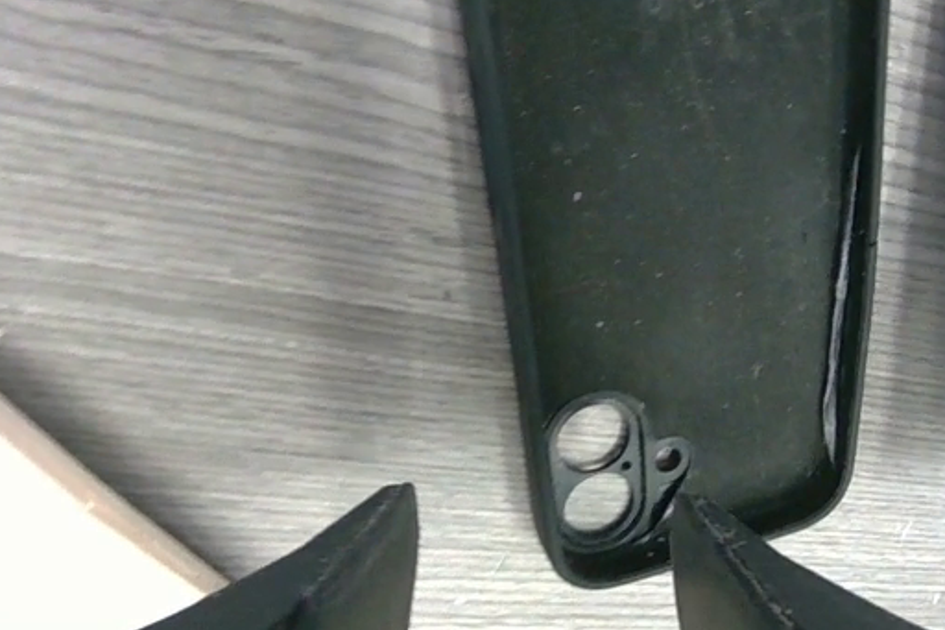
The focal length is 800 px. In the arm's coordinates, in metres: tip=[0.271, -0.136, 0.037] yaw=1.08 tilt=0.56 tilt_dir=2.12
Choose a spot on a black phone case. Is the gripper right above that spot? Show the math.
Black phone case: pixel (678, 84)
Where the gripper would land: (506, 459)
Offset right in the image ≈ 0.033 m
Offset up in the image ≈ 0.074 m
Image right, in the arm's axes = (cos(yaw), sin(yaw)) = (cos(1.08), sin(1.08)) = (0.471, 0.882)
Image up, in the arm's axes = (-sin(yaw), cos(yaw)) = (-0.882, 0.471)
Move = offset right × image right + offset up × image up = 0.033 × (0.471, 0.882) + 0.074 × (-0.882, 0.471) = (-0.050, 0.064) m
Goal = tip + move = (0.271, -0.136) + (-0.050, 0.064) = (0.221, -0.072) m
Length of the move = √((-0.050)² + 0.064²) = 0.081 m
Lined up (within 0.02 m)? 0.081 ≥ 0.02, so no
